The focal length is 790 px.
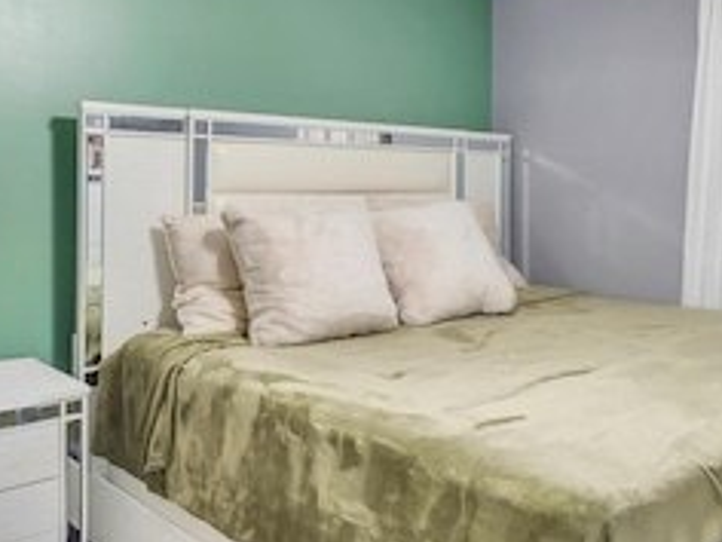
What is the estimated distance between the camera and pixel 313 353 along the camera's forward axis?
93.6 inches

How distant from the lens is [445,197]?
359 cm

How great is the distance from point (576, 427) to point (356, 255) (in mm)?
1270

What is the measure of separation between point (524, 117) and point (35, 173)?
2095 millimetres

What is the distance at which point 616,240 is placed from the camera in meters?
3.41

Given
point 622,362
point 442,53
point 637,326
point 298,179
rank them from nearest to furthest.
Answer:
point 622,362 < point 637,326 < point 298,179 < point 442,53

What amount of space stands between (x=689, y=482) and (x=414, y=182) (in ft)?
7.60

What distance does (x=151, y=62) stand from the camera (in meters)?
2.99

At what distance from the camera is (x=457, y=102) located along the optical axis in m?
3.85

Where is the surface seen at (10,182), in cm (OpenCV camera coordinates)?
(-103, -30, 279)

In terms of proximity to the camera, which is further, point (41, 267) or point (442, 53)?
point (442, 53)

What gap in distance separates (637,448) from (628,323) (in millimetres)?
1282

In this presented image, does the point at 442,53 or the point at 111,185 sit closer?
the point at 111,185

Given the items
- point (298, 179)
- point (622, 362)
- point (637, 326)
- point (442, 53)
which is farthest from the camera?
point (442, 53)

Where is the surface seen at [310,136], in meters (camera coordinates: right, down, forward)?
(-0.16, -0.54, 3.20)

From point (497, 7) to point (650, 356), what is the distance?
2403 mm

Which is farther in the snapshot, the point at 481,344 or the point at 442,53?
the point at 442,53

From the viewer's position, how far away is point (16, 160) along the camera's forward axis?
279 cm

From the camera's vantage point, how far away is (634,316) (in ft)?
9.03

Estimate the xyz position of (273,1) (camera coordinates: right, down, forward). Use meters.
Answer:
(-0.32, -1.08, 3.22)

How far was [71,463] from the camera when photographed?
8.52ft

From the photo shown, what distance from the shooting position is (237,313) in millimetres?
2767

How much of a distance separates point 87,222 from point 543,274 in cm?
201
